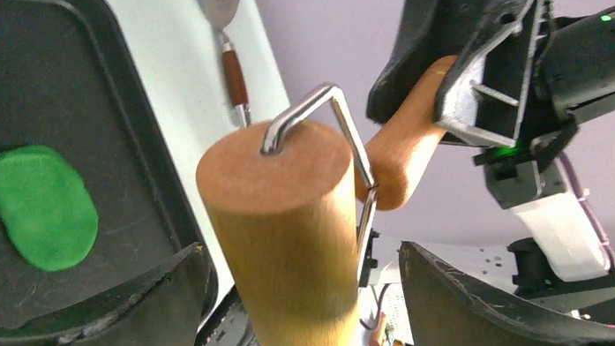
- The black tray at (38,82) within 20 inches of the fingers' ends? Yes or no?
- yes
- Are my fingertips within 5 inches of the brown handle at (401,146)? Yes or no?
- yes
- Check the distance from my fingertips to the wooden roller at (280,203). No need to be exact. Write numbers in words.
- three inches
